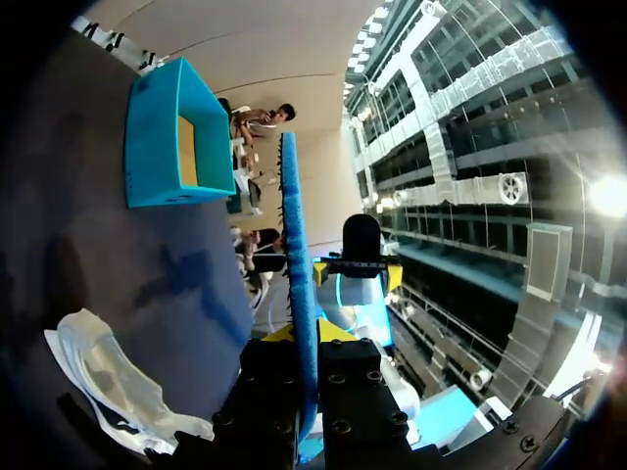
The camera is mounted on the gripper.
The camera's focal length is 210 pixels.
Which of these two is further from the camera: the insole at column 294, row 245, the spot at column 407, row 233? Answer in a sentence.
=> Given the insole at column 294, row 245 and the spot at column 407, row 233, the farther one from the lens is the spot at column 407, row 233.
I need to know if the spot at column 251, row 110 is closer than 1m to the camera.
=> nope
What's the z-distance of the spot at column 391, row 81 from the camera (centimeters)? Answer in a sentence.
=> From the lens, the spot at column 391, row 81 is about 395.1cm away.
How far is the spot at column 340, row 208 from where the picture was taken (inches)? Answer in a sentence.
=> The camera is separated from the spot at column 340, row 208 by 95.1in.
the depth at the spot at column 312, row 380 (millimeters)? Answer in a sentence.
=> Along the camera's viewing axis, the spot at column 312, row 380 is 66mm out.
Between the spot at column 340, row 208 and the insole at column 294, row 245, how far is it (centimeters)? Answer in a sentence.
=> The estimated distance from the spot at column 340, row 208 to the insole at column 294, row 245 is 239.7cm.
